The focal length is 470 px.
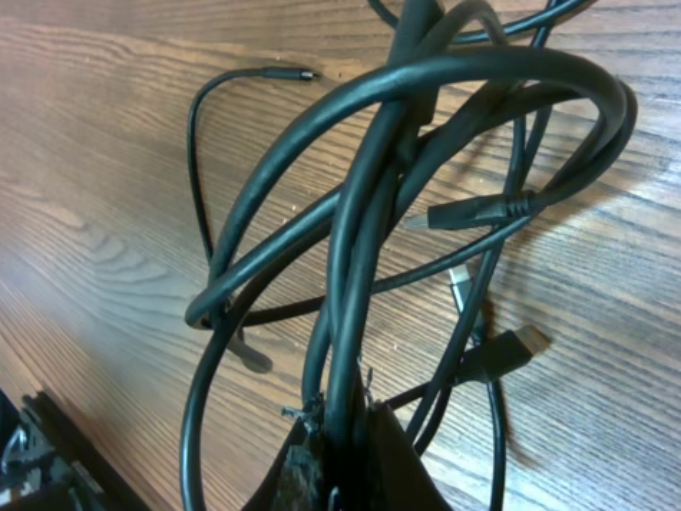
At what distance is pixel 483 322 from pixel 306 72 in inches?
6.38

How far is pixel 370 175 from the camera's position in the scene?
7.3 centimetres

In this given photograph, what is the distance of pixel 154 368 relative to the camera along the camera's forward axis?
0.375 m

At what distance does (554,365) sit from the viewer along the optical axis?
18.8 cm

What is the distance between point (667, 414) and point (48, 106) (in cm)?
54.0

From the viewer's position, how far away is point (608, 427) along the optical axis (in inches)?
6.98

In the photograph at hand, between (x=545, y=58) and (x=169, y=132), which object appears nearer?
(x=545, y=58)

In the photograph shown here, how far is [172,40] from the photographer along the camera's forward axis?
1.091ft

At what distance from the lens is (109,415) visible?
1.393ft

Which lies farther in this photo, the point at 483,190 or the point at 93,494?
the point at 93,494

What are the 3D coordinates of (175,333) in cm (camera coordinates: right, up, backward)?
(-12.3, -5.8, -35.3)

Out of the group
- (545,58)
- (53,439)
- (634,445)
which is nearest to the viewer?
(545,58)

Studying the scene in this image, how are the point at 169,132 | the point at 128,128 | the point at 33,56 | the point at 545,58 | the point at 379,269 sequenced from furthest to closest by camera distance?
1. the point at 33,56
2. the point at 128,128
3. the point at 169,132
4. the point at 379,269
5. the point at 545,58

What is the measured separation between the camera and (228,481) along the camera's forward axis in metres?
0.326

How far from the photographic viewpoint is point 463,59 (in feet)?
0.213

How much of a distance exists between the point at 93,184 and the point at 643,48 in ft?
1.352

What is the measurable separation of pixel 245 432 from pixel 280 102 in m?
0.212

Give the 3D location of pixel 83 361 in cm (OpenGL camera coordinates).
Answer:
(-24.2, -10.0, -44.9)

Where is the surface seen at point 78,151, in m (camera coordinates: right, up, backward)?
(-0.236, 0.094, -0.428)

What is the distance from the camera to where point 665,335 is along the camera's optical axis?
16.4 centimetres

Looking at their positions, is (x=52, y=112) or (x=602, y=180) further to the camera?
(x=52, y=112)

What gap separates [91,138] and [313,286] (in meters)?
0.275

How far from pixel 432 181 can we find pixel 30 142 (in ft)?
1.506
